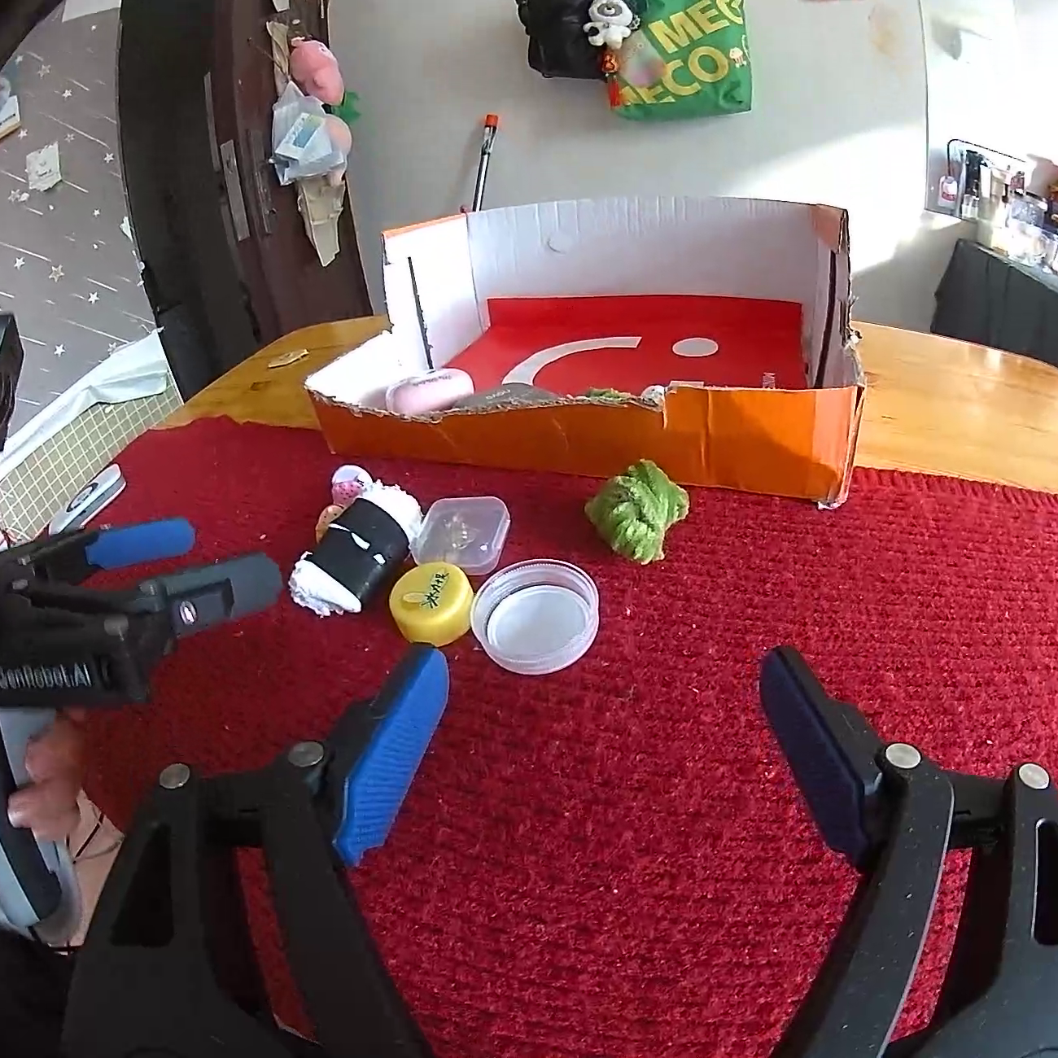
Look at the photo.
1. Quick check: width of the white lid at (539,611)? (in centimetres) Just the number.
4.1
2. Estimate how far the cardboard box at (647,262) lies from the white lid at (539,611) in the physical scene. (in centimetres) Just the number.
29.4
3. Before the grasp: does the green fuzzy toy at (638,504) fit within a 4.4 centimeters grip aperture?
Yes
4. How far off is the red knit cloth at (602,868) from whoever took this picture? (in centimetres) Just the number.
10.0
5. what is distance between the red knit cloth at (602,868) and the green fuzzy toy at (638,504)
(in centimetres) Just the number.
11.6
